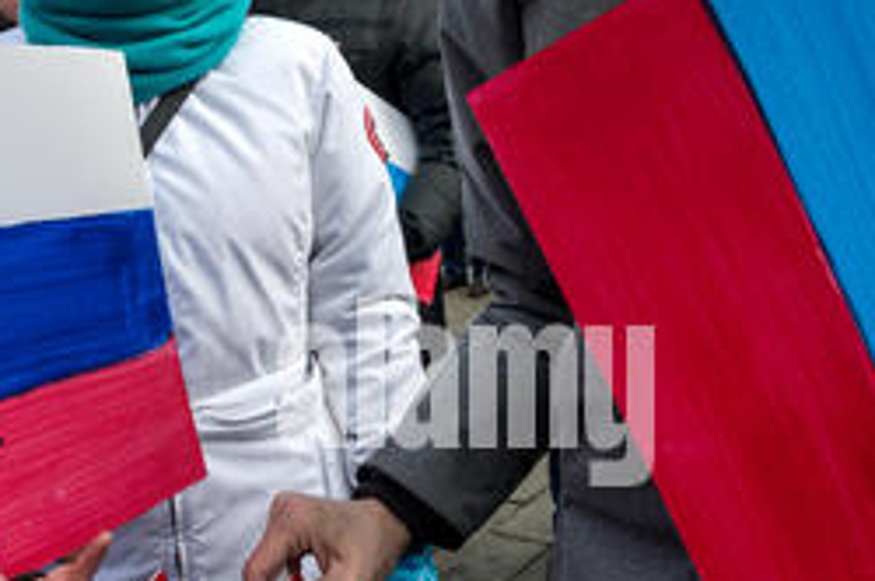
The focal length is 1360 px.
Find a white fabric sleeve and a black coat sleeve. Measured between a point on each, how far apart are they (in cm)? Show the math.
White fabric sleeve: pixel (358, 274), depth ≈ 144.9 cm
Black coat sleeve: pixel (428, 120), depth ≈ 222.7 cm
Difference across the image ≈ 34.7 cm
Depth difference = 222.7 - 144.9 = 77.8 cm
Total distance = sqrt(difference across the image^2 + depth difference^2) = sqrt(34.7^2 + 77.8^2) = 85.2 cm
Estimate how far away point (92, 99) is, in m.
1.057
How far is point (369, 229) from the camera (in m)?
1.439
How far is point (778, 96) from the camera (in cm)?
81.3
